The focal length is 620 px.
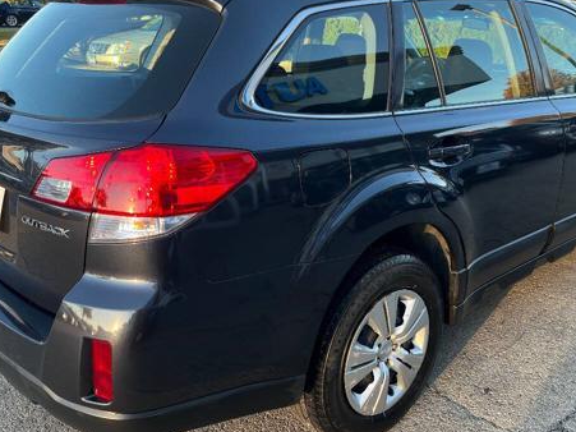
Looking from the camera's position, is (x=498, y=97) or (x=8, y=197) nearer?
(x=8, y=197)

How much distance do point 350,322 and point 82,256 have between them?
960 millimetres

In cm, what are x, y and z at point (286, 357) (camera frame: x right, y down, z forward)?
(0, 48, 212)

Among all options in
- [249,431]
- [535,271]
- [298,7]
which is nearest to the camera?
[298,7]

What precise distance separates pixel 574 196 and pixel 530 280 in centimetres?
79

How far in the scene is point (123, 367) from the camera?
1.81m

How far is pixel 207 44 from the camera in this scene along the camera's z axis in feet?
6.39

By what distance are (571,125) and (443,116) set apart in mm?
1074

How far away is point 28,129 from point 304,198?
92cm

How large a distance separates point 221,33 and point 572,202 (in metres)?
2.37

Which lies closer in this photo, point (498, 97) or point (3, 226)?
point (3, 226)

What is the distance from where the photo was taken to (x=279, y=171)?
1940 mm

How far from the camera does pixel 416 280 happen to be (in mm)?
2473

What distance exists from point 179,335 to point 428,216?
1.12 m

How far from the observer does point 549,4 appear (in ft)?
10.9

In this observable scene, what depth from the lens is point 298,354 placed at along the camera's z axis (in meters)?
2.15

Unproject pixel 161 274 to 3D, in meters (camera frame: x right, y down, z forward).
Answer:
(-0.36, 0.16, 1.78)

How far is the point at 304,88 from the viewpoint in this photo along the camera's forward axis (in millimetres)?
2140

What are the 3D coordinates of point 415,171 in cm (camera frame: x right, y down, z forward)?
(49, -17, 237)

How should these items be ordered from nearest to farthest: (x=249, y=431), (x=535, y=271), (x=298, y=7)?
(x=298, y=7)
(x=249, y=431)
(x=535, y=271)

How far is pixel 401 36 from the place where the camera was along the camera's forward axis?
2478mm

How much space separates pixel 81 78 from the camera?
2.17 metres
